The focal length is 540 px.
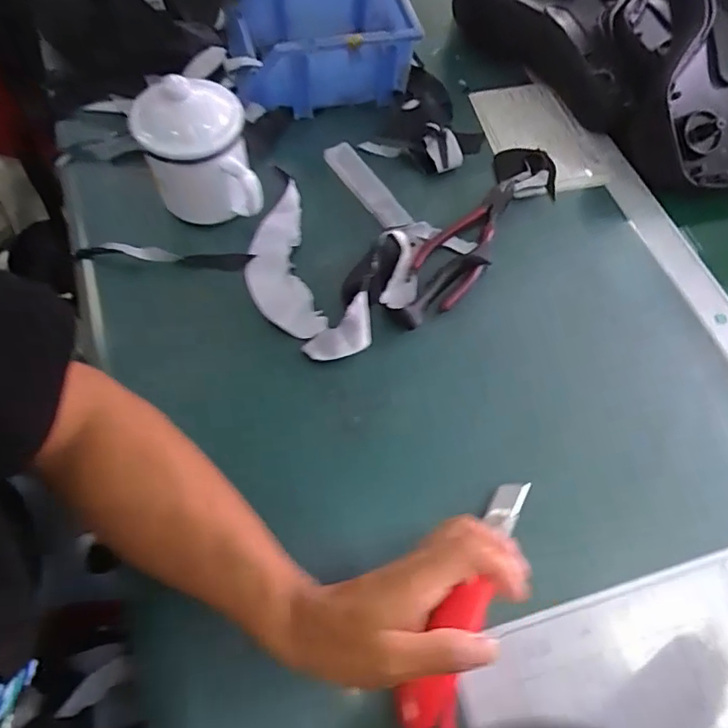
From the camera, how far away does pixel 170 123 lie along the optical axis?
0.413 meters

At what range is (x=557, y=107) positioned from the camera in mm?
579

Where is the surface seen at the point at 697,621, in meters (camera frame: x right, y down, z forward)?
(0.226, 0.175, 0.361)

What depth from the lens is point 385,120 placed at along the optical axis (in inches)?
21.71

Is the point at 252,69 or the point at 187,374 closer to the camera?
the point at 187,374

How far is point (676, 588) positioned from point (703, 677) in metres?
0.053

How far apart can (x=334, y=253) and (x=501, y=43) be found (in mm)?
340

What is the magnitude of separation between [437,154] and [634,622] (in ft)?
1.396

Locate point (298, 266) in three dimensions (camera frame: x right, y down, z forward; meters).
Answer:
(-0.057, -0.085, 0.468)

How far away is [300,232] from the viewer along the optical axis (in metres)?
0.490

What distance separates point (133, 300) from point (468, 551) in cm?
34.5

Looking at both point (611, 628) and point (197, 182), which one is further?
point (197, 182)

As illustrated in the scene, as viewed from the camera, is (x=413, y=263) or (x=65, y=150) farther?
(x=65, y=150)

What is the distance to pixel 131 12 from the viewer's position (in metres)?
0.545

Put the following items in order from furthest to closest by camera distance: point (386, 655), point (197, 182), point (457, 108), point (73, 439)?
1. point (457, 108)
2. point (197, 182)
3. point (73, 439)
4. point (386, 655)

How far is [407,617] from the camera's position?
279 millimetres

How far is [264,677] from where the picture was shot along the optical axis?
451 mm

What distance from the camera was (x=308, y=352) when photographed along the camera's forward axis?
428 mm

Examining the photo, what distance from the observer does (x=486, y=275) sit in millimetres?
467

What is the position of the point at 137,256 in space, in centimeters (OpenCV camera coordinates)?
(-19.4, -9.3, 46.3)

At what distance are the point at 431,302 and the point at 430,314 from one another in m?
0.011

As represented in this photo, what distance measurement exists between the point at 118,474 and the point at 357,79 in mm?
430

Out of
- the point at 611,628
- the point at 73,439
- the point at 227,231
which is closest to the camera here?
the point at 73,439
